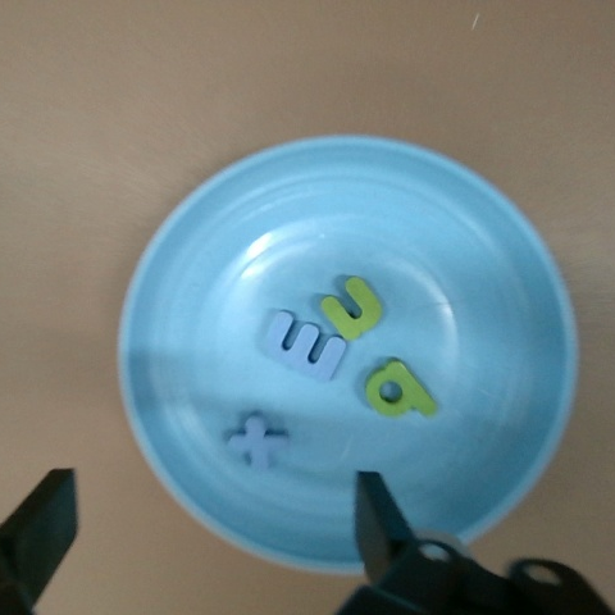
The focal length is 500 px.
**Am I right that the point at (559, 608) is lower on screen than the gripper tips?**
Yes.

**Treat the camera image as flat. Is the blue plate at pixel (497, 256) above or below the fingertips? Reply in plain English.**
The blue plate at pixel (497, 256) appears above the fingertips in the camera image.

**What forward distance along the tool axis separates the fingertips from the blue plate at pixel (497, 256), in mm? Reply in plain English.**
Moving straight along its axis, the tool tip reaches the level of the blue plate at pixel (497, 256) after 59 mm.

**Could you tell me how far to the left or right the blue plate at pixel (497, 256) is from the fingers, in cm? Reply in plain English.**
Taken left-right from the claw, the blue plate at pixel (497, 256) is located 12.0 cm right.

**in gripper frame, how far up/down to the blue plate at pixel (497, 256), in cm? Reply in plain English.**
The up/down offset of the blue plate at pixel (497, 256) from the tool axis, in the gripper frame, is 8.2 cm up.

